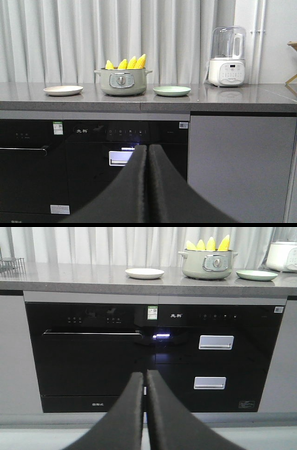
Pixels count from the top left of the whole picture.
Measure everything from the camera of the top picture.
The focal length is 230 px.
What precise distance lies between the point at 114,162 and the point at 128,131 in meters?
0.175

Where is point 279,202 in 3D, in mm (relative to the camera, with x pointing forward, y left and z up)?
(1124, -632, -476)

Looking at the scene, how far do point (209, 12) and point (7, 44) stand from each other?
147.5 centimetres

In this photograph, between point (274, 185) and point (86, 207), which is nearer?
point (86, 207)

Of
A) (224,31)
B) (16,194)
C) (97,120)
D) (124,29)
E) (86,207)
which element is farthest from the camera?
(124,29)

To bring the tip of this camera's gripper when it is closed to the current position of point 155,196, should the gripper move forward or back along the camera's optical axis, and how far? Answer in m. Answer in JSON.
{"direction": "back", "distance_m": 0.041}

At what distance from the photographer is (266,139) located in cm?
105.3

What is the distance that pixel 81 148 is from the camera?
3.697 ft

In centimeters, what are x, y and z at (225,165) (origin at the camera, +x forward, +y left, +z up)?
(109.8, -36.5, -28.8)

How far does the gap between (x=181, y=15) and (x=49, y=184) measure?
1308mm

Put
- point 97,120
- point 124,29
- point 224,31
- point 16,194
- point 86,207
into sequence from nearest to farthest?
1. point 86,207
2. point 97,120
3. point 16,194
4. point 224,31
5. point 124,29

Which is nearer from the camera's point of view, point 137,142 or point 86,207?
point 86,207

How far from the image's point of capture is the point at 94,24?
163.3 centimetres

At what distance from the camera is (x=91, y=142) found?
1.116 metres

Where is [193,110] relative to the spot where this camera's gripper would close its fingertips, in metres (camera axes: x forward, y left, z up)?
(0.916, -0.203, 0.006)

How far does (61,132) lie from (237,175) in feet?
2.852

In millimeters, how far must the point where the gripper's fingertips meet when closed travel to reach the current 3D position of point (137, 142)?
996

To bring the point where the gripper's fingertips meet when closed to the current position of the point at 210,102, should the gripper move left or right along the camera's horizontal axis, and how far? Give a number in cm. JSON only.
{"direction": "right", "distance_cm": 27.7}

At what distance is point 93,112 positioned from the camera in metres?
1.081

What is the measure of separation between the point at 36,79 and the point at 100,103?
3.100 feet

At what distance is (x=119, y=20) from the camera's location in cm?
158.5

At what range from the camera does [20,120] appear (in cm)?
111.2

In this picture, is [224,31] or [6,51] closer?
[224,31]

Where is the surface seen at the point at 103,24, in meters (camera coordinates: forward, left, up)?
(1.608, 0.319, 0.555)

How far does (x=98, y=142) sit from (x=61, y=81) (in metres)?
0.828

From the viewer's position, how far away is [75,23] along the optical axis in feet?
5.396

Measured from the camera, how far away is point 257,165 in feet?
3.564
